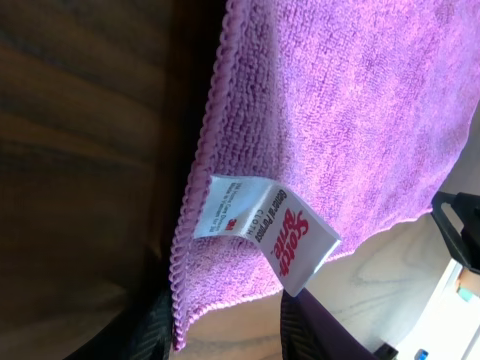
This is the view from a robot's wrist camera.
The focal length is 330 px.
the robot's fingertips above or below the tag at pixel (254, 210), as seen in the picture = below
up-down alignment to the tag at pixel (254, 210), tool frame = 2.3 cm up
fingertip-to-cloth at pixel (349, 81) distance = 8.6 cm
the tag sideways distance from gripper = 0.9 cm to the right
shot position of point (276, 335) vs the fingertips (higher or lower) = lower
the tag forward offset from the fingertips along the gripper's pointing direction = 1.0 cm
